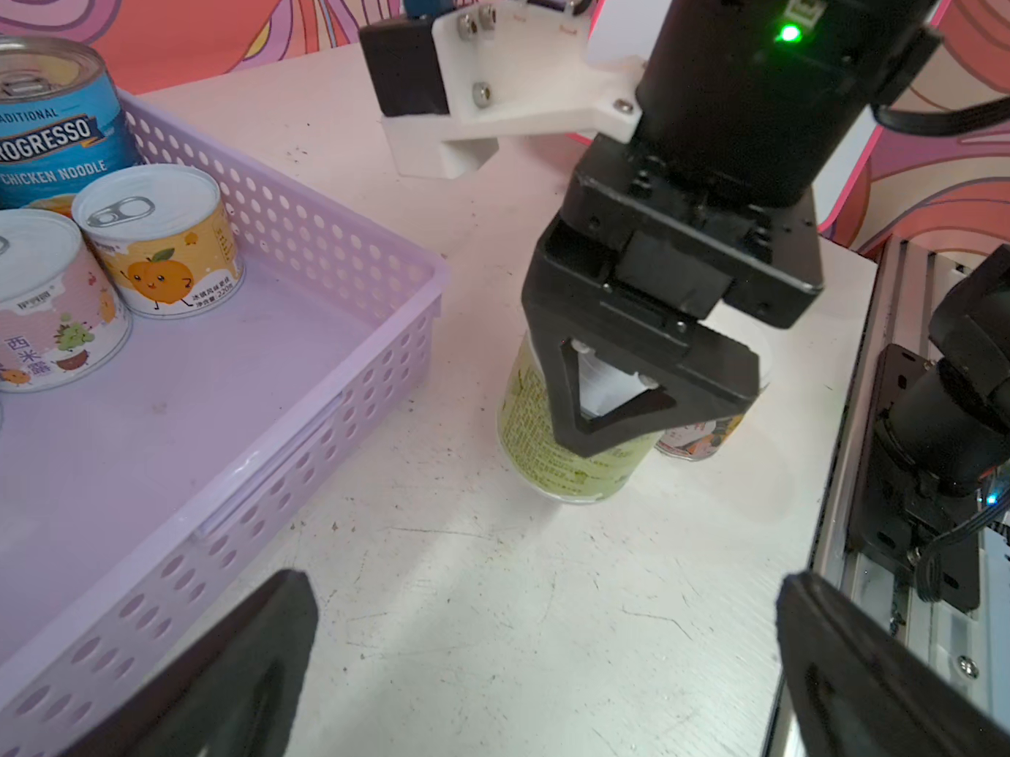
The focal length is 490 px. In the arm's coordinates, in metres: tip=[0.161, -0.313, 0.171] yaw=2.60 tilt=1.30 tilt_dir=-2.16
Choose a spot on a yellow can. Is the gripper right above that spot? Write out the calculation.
Yellow can: at (148, 214)
Where the gripper would land: (481, 751)
Error right in the picture: about -0.223 m
Error up in the picture: about 0.222 m
Picture right, in the arm's axes = (cos(yaw), sin(yaw)) = (cos(2.60), sin(2.60)) = (-0.857, 0.516)
Picture up, in the arm's axes = (-sin(yaw), cos(yaw)) = (-0.516, -0.857)
Move = error right * picture right + error up * picture up = -0.223 * (-0.857, 0.516) + 0.222 * (-0.516, -0.857) = (0.077, -0.305) m
Target = tip + move = (0.161, -0.313) + (0.077, -0.305) = (0.238, -0.618) m
Distance to move = sqrt(0.077^2 + (-0.305)^2) = 0.315 m
Lined up (within 0.02 m)? 0.315 >= 0.02, so no
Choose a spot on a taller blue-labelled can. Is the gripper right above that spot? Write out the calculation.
Taller blue-labelled can: at (22, 96)
Where the gripper would land: (481, 751)
Error right in the picture: about -0.279 m
Error up in the picture: about 0.239 m
Picture right, in the arm's axes = (cos(yaw), sin(yaw)) = (cos(2.60), sin(2.60)) = (-0.857, 0.516)
Picture up, in the arm's axes = (-sin(yaw), cos(yaw)) = (-0.516, -0.857)
Move = error right * picture right + error up * picture up = -0.279 * (-0.857, 0.516) + 0.239 * (-0.516, -0.857) = (0.116, -0.349) m
Target = tip + move = (0.161, -0.313) + (0.116, -0.349) = (0.277, -0.662) m
Distance to move = sqrt(0.116^2 + (-0.349)^2) = 0.368 m
Lined up (within 0.02 m)? 0.368 >= 0.02, so no
